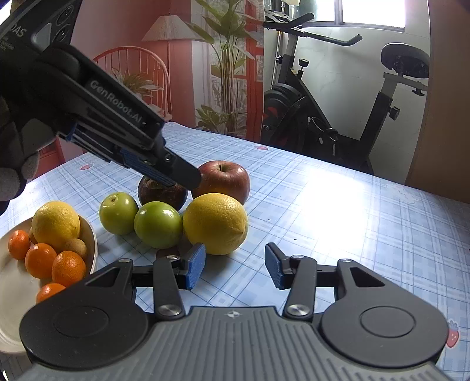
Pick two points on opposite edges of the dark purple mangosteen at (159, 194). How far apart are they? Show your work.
Actual size ≈ 5.6 cm
Edge pixels: (137, 189), (185, 201)
Size in the image = sqrt((185 - 137)^2 + (201 - 189)^2) = 49 px
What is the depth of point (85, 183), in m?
0.327
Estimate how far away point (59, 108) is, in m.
0.093
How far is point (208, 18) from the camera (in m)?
0.757
